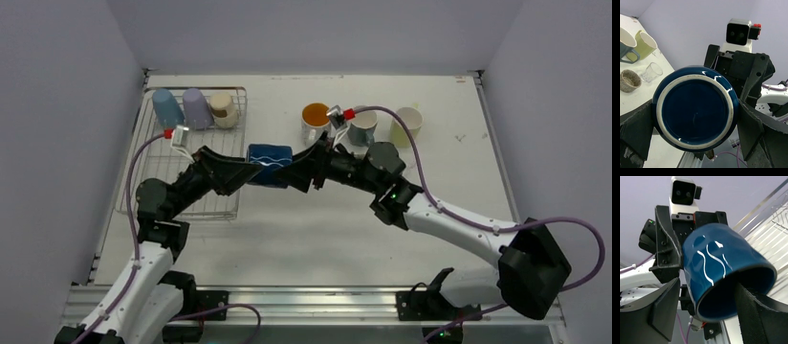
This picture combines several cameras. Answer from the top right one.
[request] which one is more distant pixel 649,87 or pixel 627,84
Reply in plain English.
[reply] Pixel 649,87.
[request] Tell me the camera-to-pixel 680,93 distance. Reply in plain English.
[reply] 12.1 cm from the camera.
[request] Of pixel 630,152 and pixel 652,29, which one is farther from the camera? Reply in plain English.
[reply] Farther: pixel 652,29
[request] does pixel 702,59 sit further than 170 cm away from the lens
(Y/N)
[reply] N
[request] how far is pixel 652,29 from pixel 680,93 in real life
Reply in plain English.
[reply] I get 89.3 cm.
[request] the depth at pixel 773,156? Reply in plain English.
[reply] 6.5 cm from the camera.
